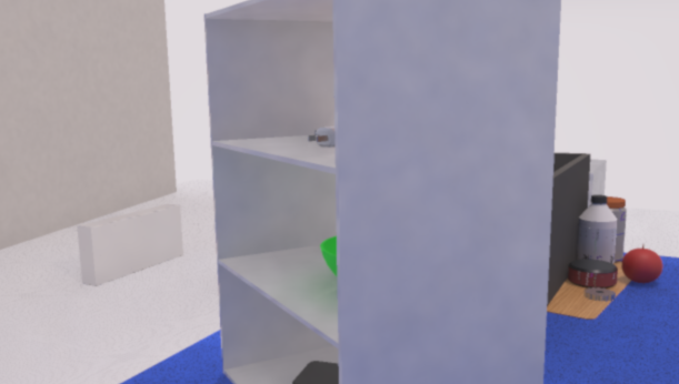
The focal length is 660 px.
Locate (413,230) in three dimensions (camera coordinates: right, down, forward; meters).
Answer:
(0.065, 0.034, 0.581)

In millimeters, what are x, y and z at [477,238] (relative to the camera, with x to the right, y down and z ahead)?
(128, 43, 618)

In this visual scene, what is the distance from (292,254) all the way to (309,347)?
155mm

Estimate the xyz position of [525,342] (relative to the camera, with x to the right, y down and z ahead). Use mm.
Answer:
(188, 153, 668)

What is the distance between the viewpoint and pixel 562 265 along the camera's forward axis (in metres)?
1.218

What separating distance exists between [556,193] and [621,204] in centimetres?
32.1

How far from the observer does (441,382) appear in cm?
62.2

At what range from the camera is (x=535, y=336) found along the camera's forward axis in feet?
2.212

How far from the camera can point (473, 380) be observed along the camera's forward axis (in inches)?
25.26

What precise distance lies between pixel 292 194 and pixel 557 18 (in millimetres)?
406

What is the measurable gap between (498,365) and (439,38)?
0.324 m

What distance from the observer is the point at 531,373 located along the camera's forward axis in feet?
2.229

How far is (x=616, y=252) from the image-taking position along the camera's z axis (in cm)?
136.2

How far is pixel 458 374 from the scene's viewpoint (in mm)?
631

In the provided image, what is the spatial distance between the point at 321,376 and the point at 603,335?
44.7 cm

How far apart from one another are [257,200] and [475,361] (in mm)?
360

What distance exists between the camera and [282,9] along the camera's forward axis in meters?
0.719

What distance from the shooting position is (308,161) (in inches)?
23.21
